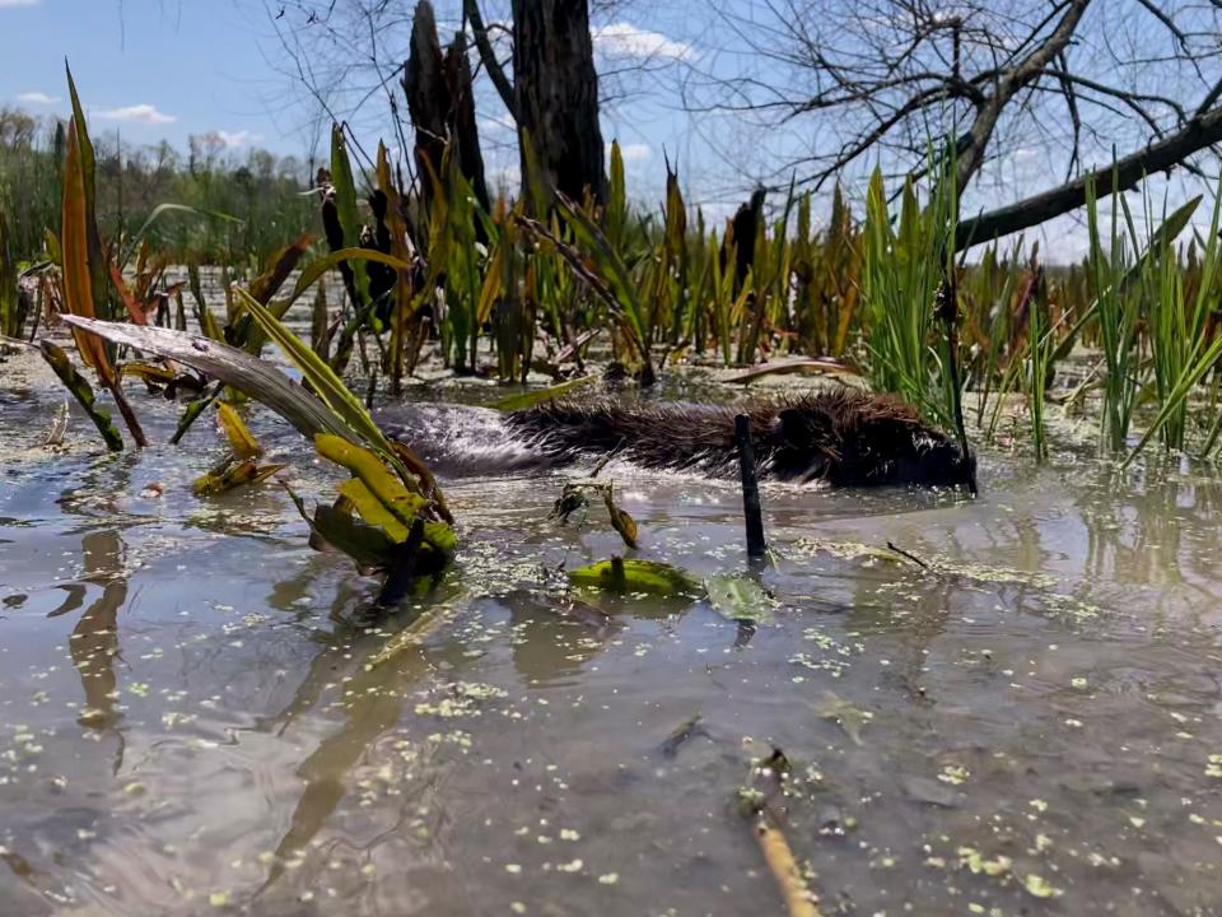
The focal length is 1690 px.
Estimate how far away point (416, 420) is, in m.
1.880
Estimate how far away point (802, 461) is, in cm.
174.7
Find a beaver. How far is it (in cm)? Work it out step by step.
Position in the image: (623, 431)
Edge pixels: (63, 316), (973, 462)
Span in the image = sqrt((973 - 63)^2 + (462 - 316)^2) = 922 px
Actual span ≈ 96.6 cm
Depth = focal length * actual span / span in the image = 1690 * 96.6 / 922 = 177.1 cm
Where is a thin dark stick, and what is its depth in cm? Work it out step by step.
Position in the image: (750, 487)
Edge pixels: (741, 414), (758, 555)
Span in the image = sqrt((758 - 741)^2 + (555 - 414)^2) = 142 px
Actual span ≈ 11.1 cm
Depth = focal length * actual span / span in the image = 1690 * 11.1 / 142 = 132.1 cm
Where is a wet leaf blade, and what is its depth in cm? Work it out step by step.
Position in the image: (635, 577)
Edge pixels: (569, 572), (699, 583)
Span in the image = sqrt((699 - 569)^2 + (583 - 572)^2) = 130 px
Actual span ≈ 9.4 cm
Depth = focal length * actual span / span in the image = 1690 * 9.4 / 130 = 122.2 cm
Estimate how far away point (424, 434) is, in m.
1.858
